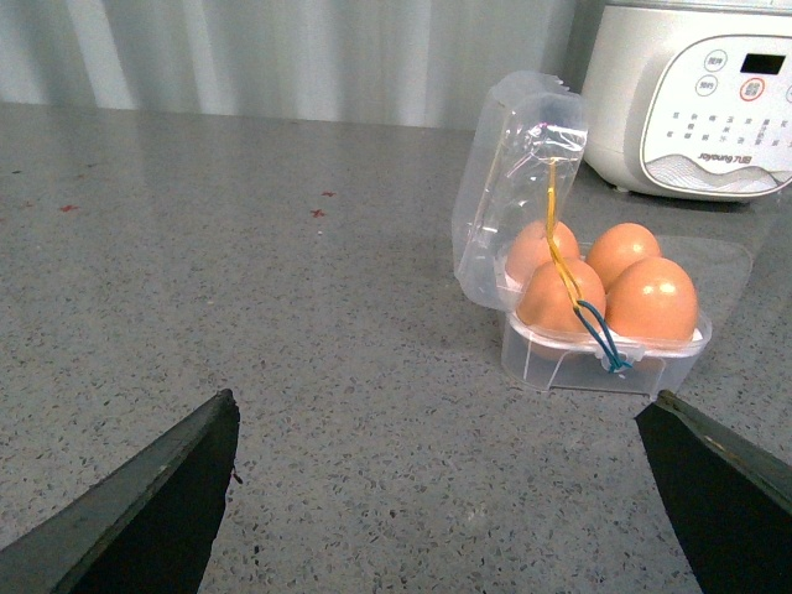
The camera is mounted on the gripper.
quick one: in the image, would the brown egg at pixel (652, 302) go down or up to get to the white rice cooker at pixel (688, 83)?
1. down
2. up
2.
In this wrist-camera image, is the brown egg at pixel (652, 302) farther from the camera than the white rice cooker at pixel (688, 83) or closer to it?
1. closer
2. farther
1.
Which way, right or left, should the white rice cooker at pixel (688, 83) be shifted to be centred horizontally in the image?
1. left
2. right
1.
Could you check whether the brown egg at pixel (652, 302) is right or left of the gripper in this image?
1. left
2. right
2.
